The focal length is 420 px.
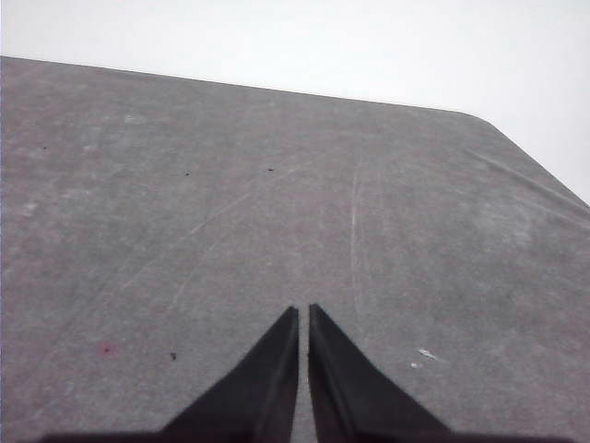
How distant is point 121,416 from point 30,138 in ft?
1.121

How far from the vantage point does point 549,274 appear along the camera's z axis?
0.363 meters

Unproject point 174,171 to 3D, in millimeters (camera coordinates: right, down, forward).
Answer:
(-128, -49, 416)

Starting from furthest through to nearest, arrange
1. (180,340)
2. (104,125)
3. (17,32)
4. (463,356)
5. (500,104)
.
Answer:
(500,104), (17,32), (104,125), (463,356), (180,340)

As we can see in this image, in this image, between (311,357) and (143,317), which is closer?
(311,357)

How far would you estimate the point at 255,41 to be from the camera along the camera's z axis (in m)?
0.647

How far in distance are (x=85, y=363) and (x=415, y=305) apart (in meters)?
0.215

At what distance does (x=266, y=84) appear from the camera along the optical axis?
684mm

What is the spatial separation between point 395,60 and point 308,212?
408 mm

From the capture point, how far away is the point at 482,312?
12.18 inches

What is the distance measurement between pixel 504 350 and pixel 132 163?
0.363 metres

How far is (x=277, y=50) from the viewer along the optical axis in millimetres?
655

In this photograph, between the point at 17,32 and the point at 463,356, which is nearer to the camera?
the point at 463,356

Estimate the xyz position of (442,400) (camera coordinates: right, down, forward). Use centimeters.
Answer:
(8.0, 10.4, 24.2)

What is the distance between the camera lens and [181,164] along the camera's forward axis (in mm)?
429

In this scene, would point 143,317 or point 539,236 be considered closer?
point 143,317

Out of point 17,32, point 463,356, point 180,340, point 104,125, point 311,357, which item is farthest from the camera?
point 17,32

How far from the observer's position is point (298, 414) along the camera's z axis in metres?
0.221

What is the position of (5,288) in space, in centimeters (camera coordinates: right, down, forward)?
(-18.7, 4.3, 26.2)

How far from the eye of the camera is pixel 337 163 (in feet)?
1.596

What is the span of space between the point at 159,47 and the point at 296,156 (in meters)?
0.325

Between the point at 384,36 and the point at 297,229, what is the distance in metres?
0.436

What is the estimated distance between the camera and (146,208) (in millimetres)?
356
